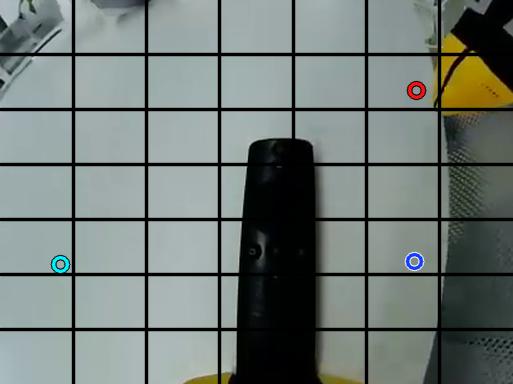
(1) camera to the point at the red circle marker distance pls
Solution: approx. 0.175 meters
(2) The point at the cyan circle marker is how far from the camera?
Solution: approx. 0.152 meters
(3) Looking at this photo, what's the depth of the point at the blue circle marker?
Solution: approx. 0.119 meters
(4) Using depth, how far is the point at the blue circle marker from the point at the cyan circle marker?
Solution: approx. 0.240 meters
